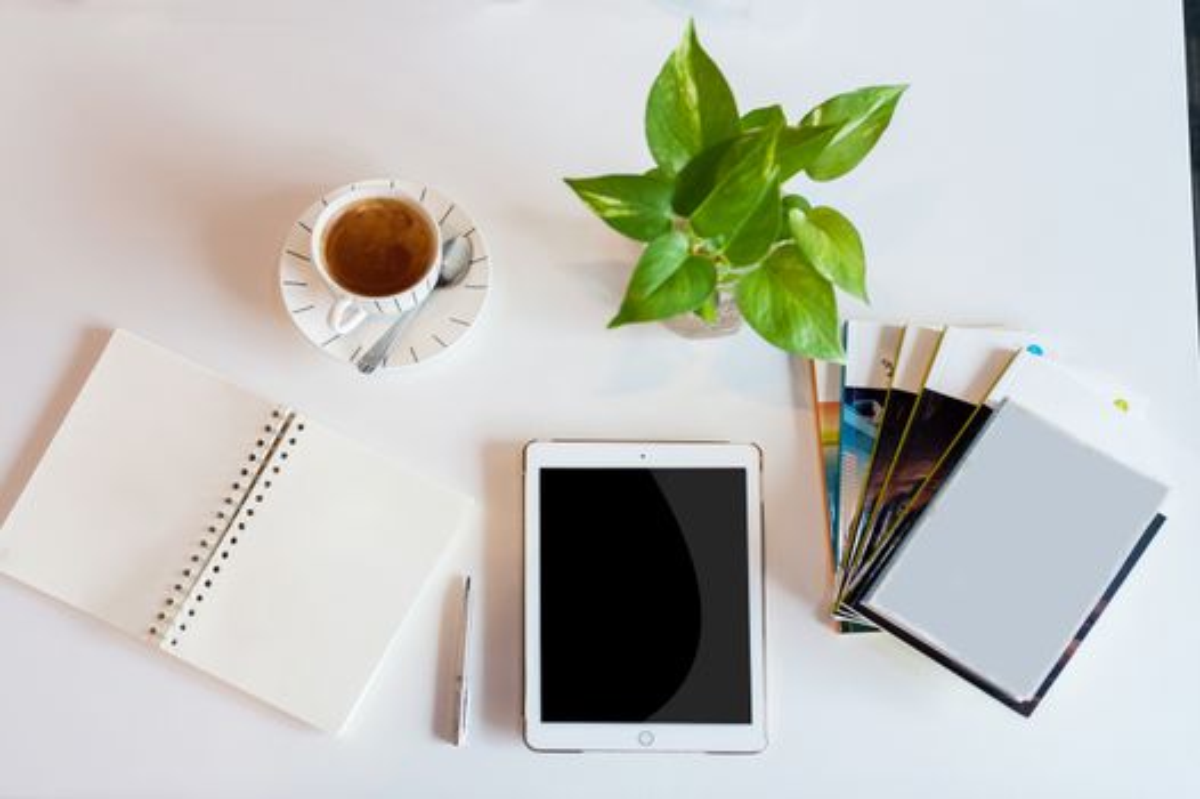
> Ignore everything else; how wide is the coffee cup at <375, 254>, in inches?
3.6
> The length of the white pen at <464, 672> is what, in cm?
11.9
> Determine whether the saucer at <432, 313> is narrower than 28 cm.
Yes.
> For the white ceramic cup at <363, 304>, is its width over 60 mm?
Yes.
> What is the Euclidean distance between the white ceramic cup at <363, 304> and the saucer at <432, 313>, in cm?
5.9
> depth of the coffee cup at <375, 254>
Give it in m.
1.172
